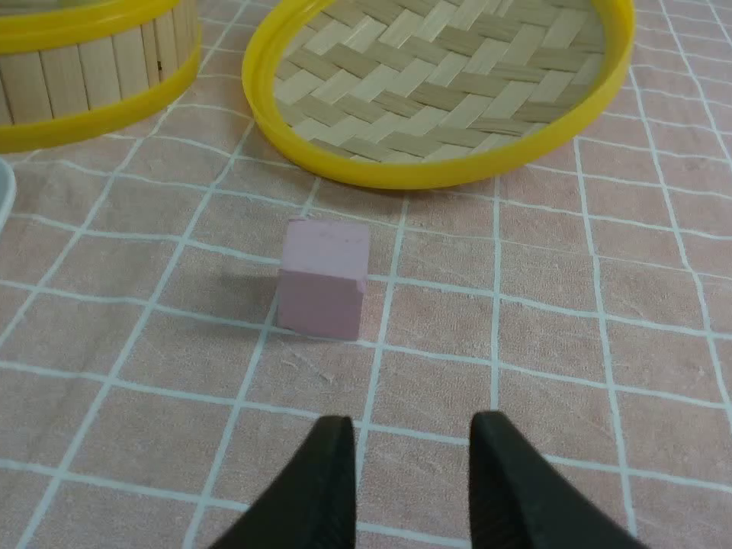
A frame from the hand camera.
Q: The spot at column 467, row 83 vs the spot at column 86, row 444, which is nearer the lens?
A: Pretty sure it's the spot at column 86, row 444.
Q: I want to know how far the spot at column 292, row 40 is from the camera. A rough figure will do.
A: I'd say 45 cm.
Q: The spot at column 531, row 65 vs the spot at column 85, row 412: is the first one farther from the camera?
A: yes
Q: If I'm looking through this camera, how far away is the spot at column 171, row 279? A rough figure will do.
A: Depth: 31 cm.
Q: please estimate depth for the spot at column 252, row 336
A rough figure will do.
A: Maybe 29 cm.
